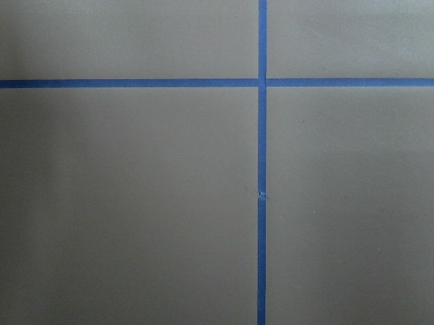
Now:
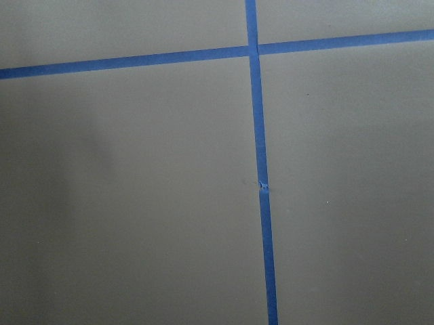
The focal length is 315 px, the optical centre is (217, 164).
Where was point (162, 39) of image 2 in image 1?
[188, 67]
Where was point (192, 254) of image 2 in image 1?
[197, 248]
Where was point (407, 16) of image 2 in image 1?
[387, 66]
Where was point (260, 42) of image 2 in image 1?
[267, 77]
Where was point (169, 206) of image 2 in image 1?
[181, 204]
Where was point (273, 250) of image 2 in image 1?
[266, 250]
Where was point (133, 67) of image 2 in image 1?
[162, 87]
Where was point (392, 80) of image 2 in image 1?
[372, 116]
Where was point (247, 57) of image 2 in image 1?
[256, 88]
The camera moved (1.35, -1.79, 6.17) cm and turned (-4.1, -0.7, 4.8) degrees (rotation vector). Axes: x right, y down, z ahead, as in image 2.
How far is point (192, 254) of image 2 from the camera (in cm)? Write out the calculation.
In image 1: (197, 248)
Lens distortion: small
Without the rotation = (197, 248) rotated by (4.1, 0.7, -4.8) degrees = (207, 225)
Parallax in y = 225 - 254 = -29 px
Pixels from centre = 225 - 164 = 61 px
Depth = (focal length * move down - pixels from centre * move ahead) / parallax = (315 * (-1.79) - 61 * 6.17) / (-29) = (-563.85 - 376.37) / (-29) = -940.22 / (-29) = 32.4 cm
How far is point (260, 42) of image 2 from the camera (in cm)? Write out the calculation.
In image 1: (267, 77)
Lens distortion: small
Without the rotation = (267, 77) rotated by (4.1, 0.7, -4.8) degrees = (264, 48)
Parallax in y = 48 - 42 = 6 px, too small to triangulate
Estimated depth ~ 30.4 cm
